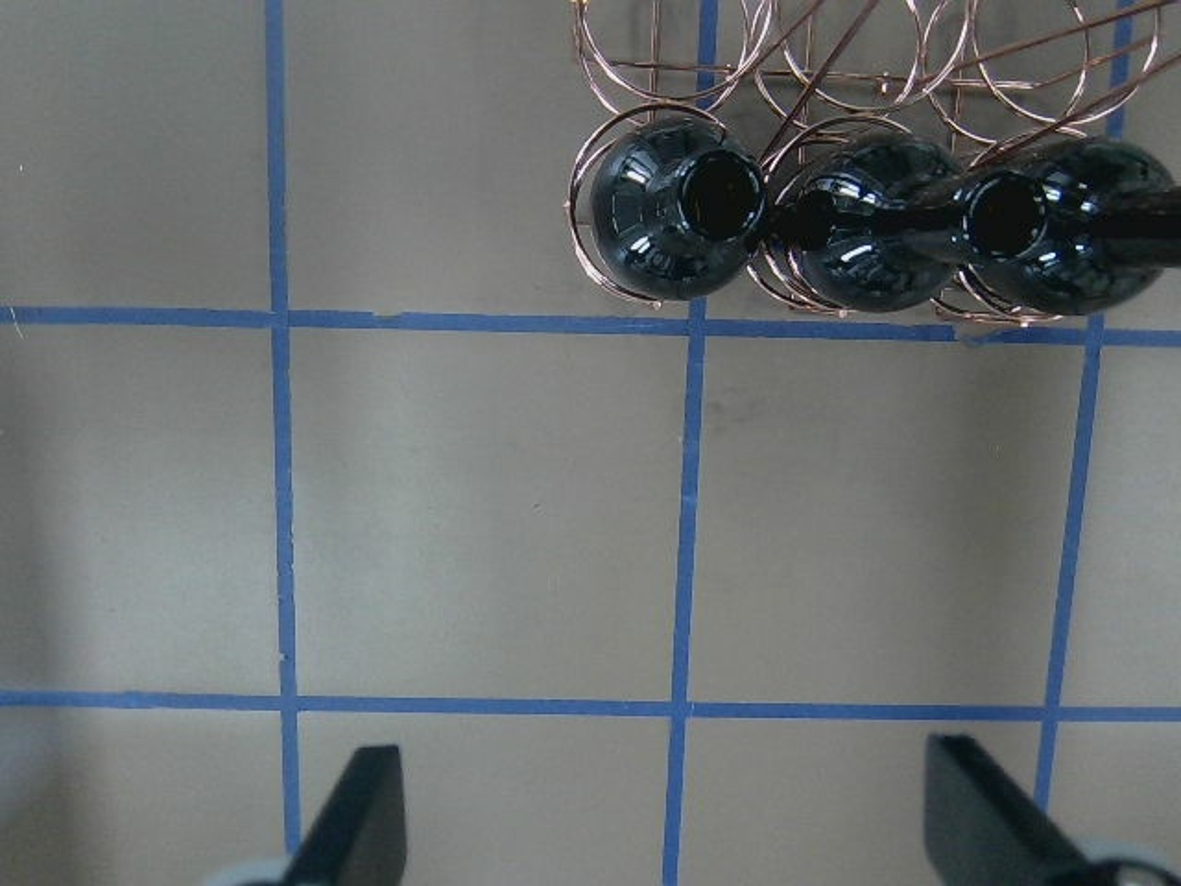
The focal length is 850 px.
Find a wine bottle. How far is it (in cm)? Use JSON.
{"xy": [678, 198], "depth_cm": 24.5}
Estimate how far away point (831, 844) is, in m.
0.551
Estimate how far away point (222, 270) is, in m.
0.491
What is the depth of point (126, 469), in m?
0.507
